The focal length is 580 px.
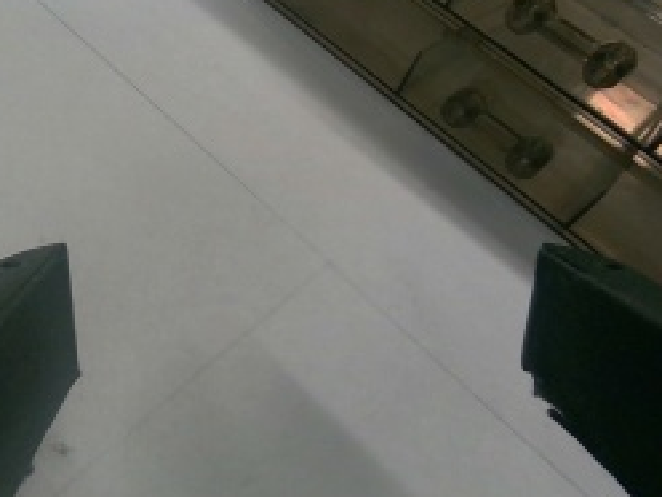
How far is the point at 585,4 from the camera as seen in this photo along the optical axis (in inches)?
6.46

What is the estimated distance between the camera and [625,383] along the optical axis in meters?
0.082

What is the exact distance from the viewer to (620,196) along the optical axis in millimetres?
185

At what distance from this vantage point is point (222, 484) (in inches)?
4.65

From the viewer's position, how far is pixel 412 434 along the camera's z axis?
0.141 m

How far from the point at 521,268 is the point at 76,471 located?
13.8cm

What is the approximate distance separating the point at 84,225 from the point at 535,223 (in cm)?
14.2

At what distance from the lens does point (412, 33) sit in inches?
7.71

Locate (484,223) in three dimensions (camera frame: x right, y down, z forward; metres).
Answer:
(0.048, -0.008, 0.193)

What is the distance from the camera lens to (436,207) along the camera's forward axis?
190mm

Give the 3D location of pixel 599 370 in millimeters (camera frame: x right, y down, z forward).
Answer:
(37, 17, 86)

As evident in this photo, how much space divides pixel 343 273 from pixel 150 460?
7.1 cm

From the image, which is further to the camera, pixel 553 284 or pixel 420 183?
pixel 420 183

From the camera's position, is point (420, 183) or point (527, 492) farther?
point (420, 183)

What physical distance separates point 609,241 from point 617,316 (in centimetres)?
12.0

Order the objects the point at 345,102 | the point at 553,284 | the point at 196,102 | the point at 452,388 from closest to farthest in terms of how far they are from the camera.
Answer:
the point at 553,284 → the point at 452,388 → the point at 196,102 → the point at 345,102

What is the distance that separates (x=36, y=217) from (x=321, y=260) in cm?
7.5

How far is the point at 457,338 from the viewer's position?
6.40 inches

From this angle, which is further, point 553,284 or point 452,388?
point 452,388

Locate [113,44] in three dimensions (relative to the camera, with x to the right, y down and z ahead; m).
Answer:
(-0.071, -0.067, 0.181)

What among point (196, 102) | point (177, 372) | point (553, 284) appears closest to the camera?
point (553, 284)

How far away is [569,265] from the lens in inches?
3.64
